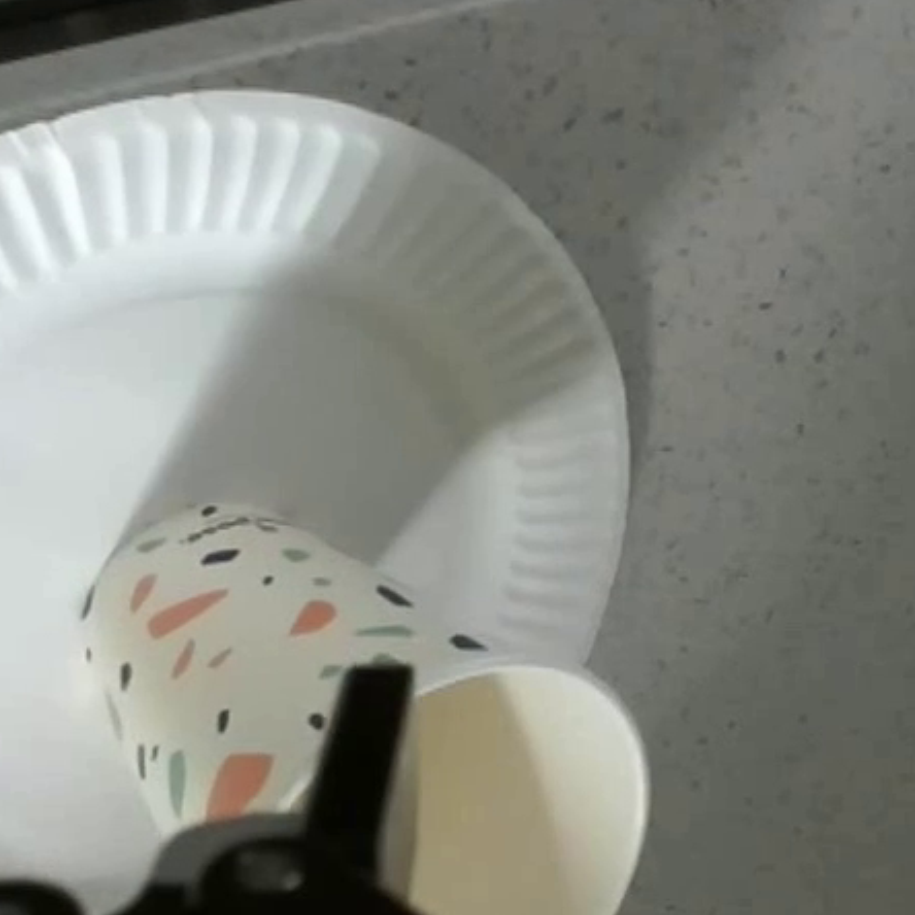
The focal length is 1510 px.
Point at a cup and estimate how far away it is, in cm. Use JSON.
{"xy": [233, 611], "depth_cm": 28.9}
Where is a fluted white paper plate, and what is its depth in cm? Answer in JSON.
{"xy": [205, 297], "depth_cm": 31.4}
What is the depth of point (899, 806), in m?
0.564
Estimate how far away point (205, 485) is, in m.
0.334
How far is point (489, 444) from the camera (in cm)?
37.1
